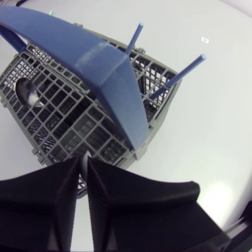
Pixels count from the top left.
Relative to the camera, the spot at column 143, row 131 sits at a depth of 0.110 m.
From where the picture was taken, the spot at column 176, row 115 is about 0.256 m away.
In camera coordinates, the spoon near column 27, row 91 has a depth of 0.145 m.
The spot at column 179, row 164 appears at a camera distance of 0.234 m.
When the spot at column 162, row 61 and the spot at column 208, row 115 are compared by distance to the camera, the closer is the spot at column 208, row 115.
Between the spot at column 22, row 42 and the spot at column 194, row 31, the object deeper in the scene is the spot at column 194, row 31.
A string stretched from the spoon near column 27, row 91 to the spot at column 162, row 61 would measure 0.246 m.
